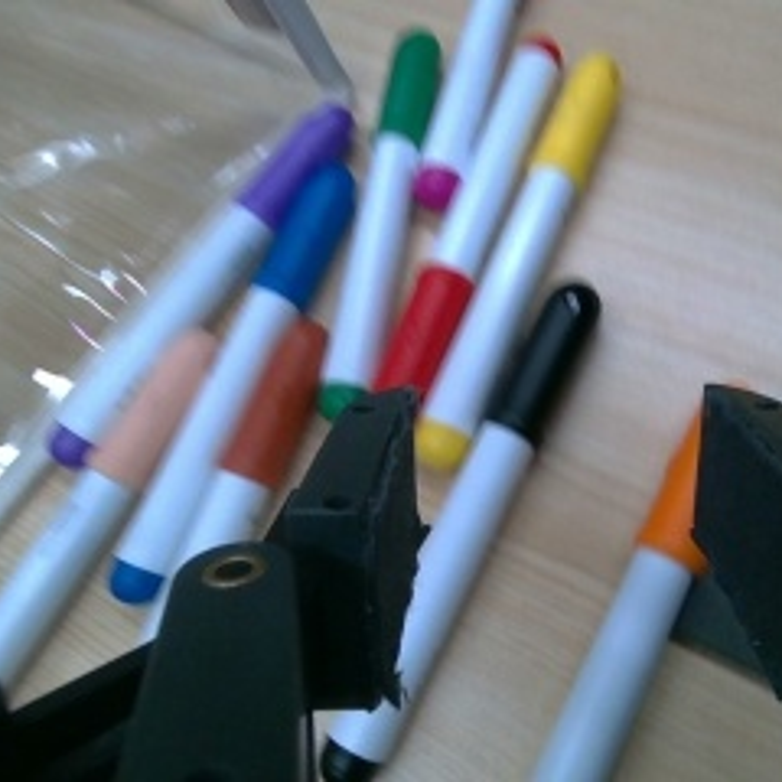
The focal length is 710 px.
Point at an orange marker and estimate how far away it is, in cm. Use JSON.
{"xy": [588, 741], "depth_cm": 15.6}
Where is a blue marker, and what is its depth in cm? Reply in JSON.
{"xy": [317, 216], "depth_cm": 20.9}
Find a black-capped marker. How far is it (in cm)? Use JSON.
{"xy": [366, 731], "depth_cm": 15.9}
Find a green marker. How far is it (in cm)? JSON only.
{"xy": [415, 79], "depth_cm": 22.3}
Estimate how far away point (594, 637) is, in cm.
17.1
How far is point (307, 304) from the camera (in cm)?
20.7
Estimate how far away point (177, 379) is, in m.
0.195
